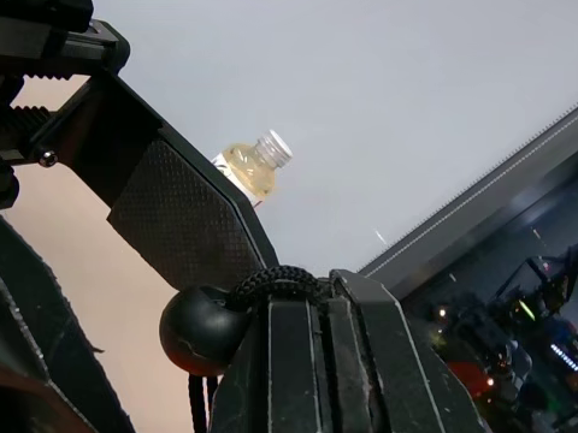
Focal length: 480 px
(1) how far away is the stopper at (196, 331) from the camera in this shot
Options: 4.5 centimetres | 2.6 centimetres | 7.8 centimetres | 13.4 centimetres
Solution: 7.8 centimetres
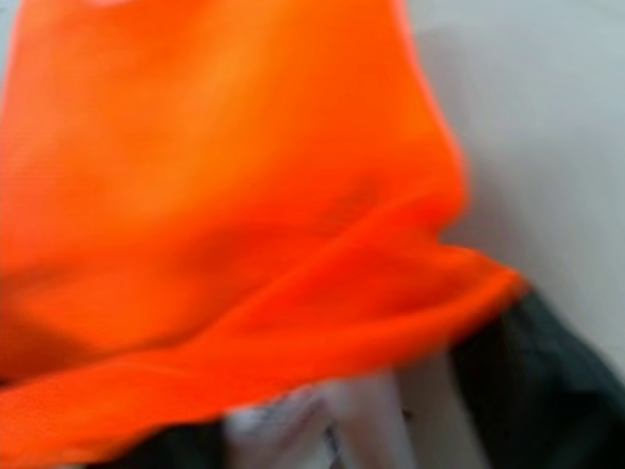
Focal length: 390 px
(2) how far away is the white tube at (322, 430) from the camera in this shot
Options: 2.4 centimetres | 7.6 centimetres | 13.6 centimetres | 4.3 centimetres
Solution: 7.6 centimetres
